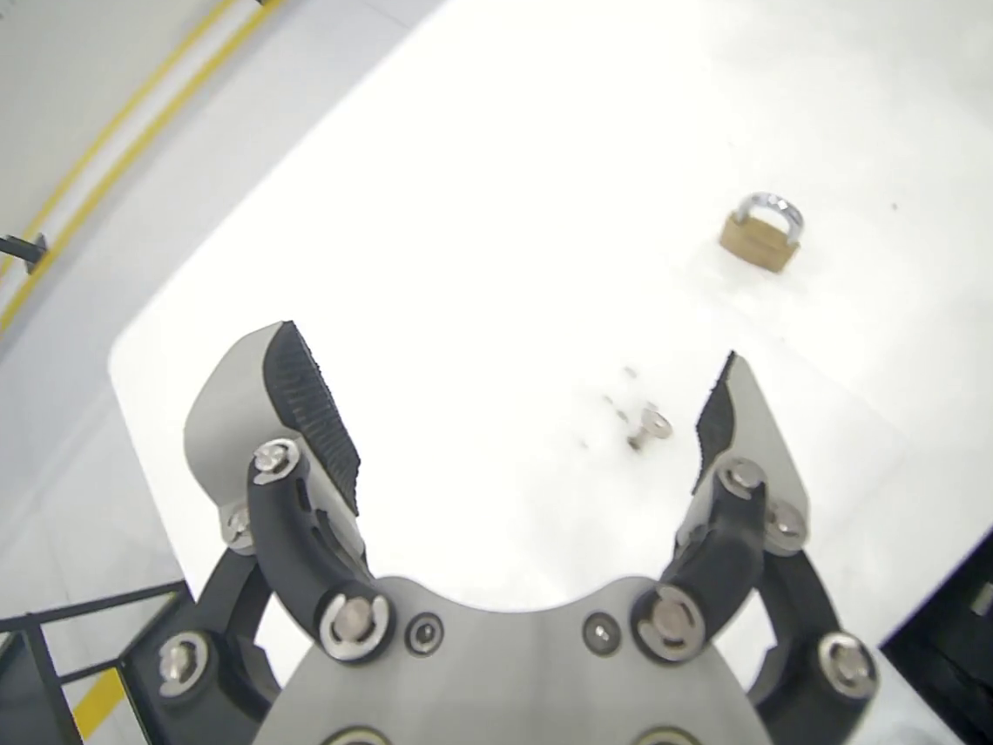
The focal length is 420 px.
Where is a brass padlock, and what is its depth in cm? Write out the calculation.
Location: (749, 239)
Edge pixels: (731, 214), (798, 244)
Apparent size = sqrt((798 - 731)^2 + (244 - 214)^2) = 73 px
Actual size ≈ 4.1 cm
Depth = focal length * actual size / apparent size = 420 * 4.1 / 73 = 23.6 cm
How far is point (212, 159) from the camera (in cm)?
137.6
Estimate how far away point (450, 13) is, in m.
0.40
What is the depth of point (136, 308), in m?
1.34
